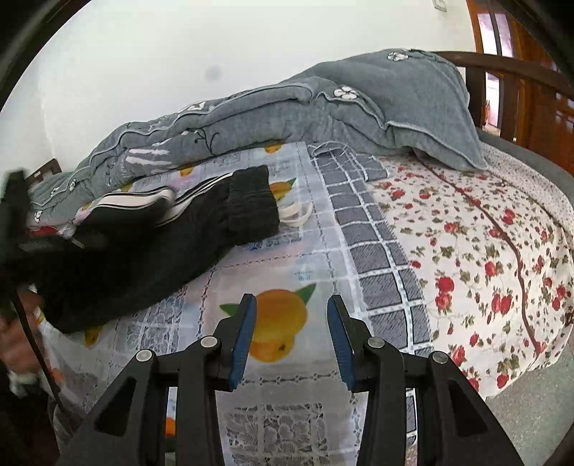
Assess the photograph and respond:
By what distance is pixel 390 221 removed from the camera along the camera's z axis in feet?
0.80

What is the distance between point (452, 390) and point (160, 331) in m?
0.23

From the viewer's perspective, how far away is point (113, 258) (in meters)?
0.19

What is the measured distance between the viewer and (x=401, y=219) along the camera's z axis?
9.58 inches

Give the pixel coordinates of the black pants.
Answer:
[150,247]

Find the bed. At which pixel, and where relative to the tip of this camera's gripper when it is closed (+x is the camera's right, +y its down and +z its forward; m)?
(466,229), offset (0.212, -0.055, 0.078)

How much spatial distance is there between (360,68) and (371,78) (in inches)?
2.68

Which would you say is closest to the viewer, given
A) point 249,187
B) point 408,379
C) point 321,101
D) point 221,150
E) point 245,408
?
point 408,379

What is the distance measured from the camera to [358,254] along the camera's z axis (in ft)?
0.69

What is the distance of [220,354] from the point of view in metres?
0.07

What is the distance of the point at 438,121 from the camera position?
317 mm

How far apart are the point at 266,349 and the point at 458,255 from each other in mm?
208

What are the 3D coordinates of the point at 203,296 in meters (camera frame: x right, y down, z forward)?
(-0.085, 0.051, 0.202)

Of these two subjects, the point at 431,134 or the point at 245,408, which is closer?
the point at 245,408

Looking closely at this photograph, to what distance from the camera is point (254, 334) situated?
0.548 feet

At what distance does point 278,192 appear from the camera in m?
0.34

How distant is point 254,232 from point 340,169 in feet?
0.77

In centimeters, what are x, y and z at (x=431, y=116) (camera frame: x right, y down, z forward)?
(27.9, -25.5, 32.2)

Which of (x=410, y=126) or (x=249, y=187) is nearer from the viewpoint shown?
(x=249, y=187)
